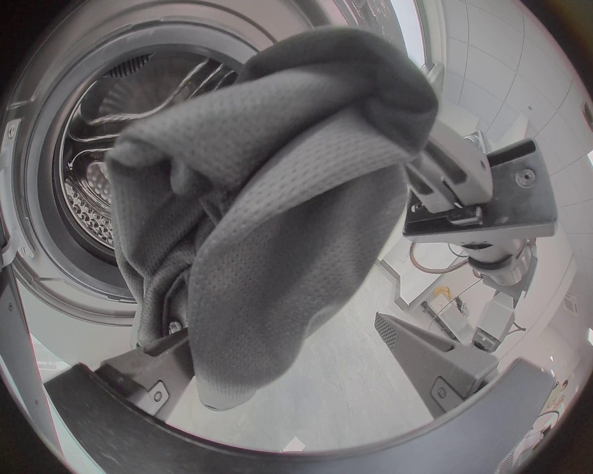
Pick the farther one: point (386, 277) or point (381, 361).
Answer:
point (386, 277)
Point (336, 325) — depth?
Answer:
approx. 80.8cm
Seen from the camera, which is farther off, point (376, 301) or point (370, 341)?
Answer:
point (376, 301)
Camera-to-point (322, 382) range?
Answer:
approx. 48.4cm
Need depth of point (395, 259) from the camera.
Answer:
approx. 217.4cm
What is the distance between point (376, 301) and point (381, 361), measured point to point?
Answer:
approx. 64.7cm
